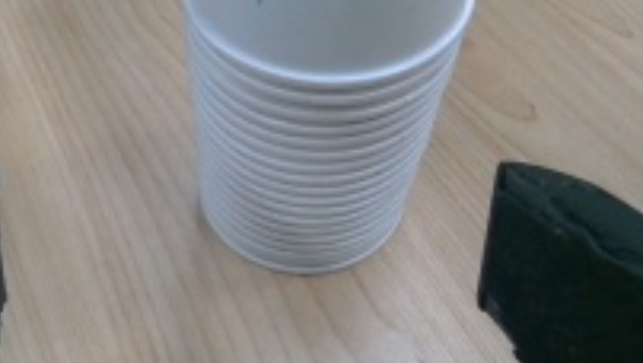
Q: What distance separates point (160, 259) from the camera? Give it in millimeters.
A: 233 mm
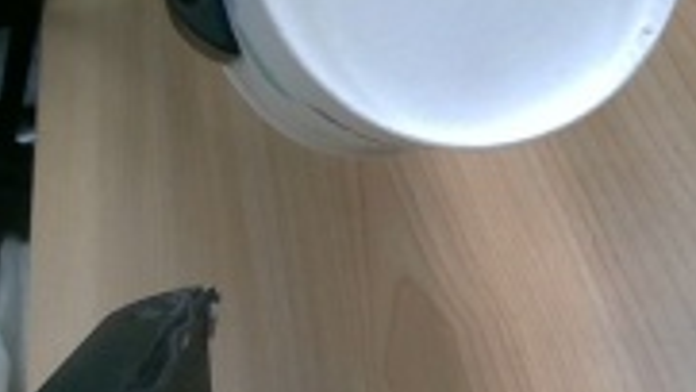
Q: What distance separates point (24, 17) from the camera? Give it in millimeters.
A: 406 mm
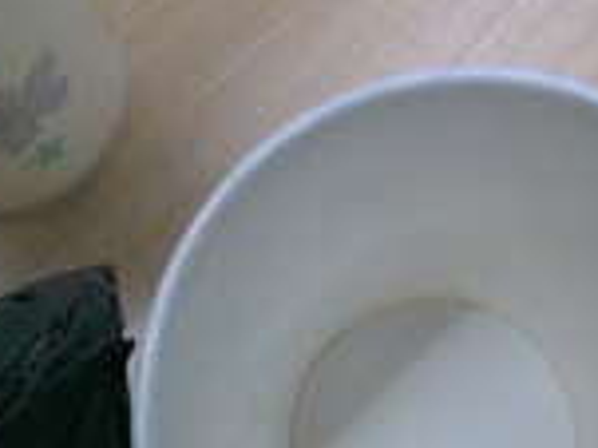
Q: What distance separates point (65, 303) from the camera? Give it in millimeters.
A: 86 mm
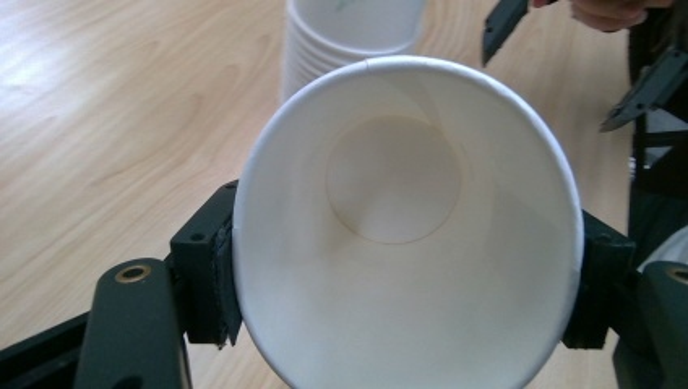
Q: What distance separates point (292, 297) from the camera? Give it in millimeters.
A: 89 mm
